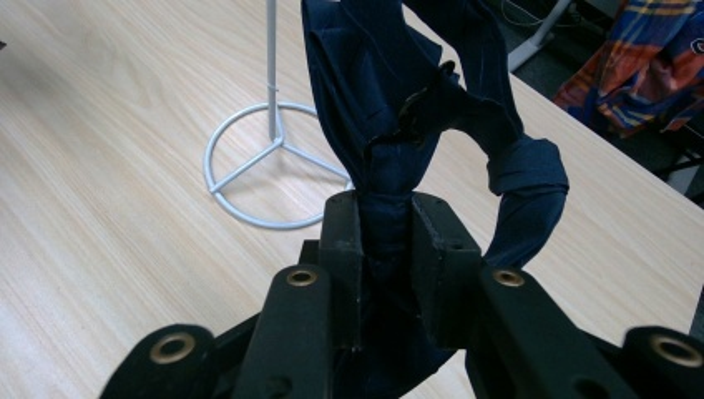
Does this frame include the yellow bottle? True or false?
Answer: False.
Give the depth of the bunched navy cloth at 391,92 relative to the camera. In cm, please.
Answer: Approximately 9.6 cm.
